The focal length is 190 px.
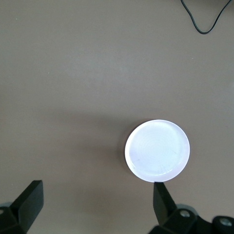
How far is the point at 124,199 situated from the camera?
57.8 cm

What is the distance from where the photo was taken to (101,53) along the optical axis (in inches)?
20.26

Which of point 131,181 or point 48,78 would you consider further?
point 131,181

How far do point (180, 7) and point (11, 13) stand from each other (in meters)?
0.452

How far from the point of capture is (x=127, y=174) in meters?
0.566

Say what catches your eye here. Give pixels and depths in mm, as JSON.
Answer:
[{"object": "pale pink plate", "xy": [158, 149], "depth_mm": 552}]

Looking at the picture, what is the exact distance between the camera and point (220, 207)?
0.593 metres

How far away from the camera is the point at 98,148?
0.552 m

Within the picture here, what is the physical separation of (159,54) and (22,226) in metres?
0.503

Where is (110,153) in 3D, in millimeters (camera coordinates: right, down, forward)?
(-18, 105, 555)

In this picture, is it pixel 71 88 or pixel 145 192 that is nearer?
pixel 71 88

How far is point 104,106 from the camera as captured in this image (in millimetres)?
536

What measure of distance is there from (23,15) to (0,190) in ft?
1.679

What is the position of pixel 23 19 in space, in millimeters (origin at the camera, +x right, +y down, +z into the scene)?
(-251, -262, 495)

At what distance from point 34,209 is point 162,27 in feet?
1.709

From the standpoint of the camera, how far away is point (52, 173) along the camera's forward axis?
0.558 m

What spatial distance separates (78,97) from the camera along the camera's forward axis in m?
0.529
